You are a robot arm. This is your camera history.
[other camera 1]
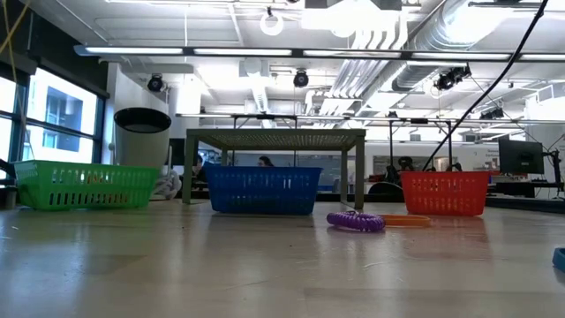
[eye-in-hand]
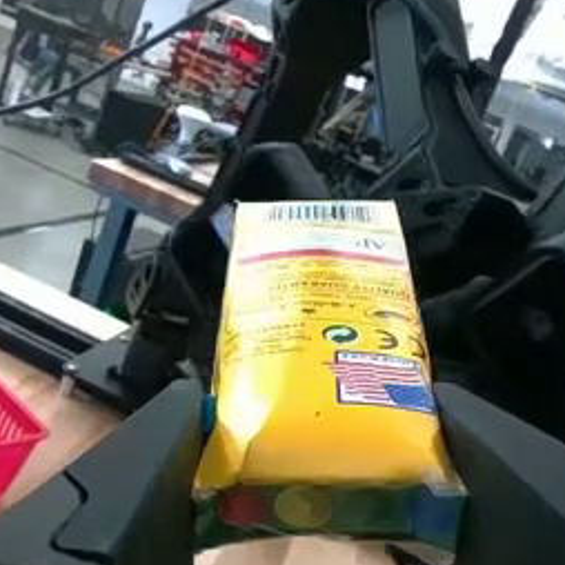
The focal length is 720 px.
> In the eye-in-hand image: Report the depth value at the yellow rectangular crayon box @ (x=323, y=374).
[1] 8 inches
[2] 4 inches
[2]
